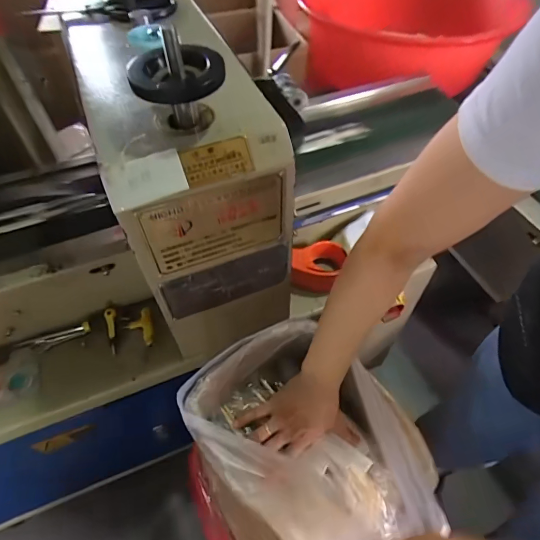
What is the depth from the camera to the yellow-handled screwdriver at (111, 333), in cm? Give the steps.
Opposite edges: (112, 306), (112, 354)
Actual size across the line of sight ~ 8.6 cm
Size in pixels = 354 - 306 = 48 px
Focal length ~ 380 px
Depth = focal length * actual size / size in pixels = 380 * 8.6 / 48 = 68.1 cm
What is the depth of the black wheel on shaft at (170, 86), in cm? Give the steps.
Opposite edges: (129, 84), (225, 66)
Actual size across the line of sight ~ 9.7 cm
Size in pixels = sqrt((225 - 129)**2 + (84 - 66)**2) = 98 px
Depth = focal length * actual size / size in pixels = 380 * 9.7 / 98 = 37.6 cm
